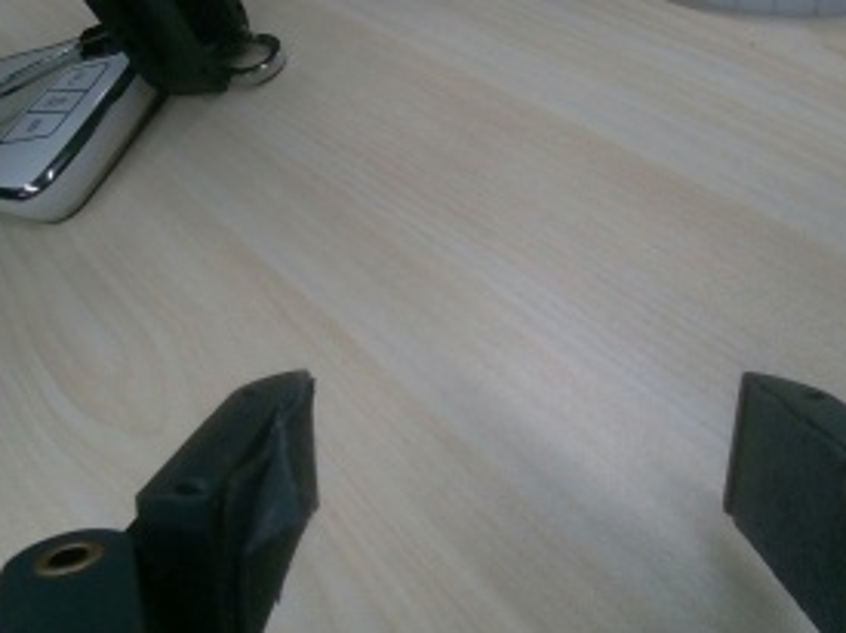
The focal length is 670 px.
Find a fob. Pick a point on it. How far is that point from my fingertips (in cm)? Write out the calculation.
Where the fingertips would meet: at (513, 407), depth ~ 11.2 cm
Fob: at (41, 167), depth ~ 20.4 cm
Ahead = object depth - fingertip depth = 20.4 - 11.2 = 9.2 cm
Right of the fingertips ~ -13.7 cm
Down from the fingertips ~ -6.8 cm
Distance = sqrt(ahead**2 + right**2 + down**2) = sqrt(9.2**2 + (-13.7)**2 + (-6.8)**2) = 17.8 cm
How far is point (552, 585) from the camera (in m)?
0.123
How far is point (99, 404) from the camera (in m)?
0.172
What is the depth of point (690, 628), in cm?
11.4
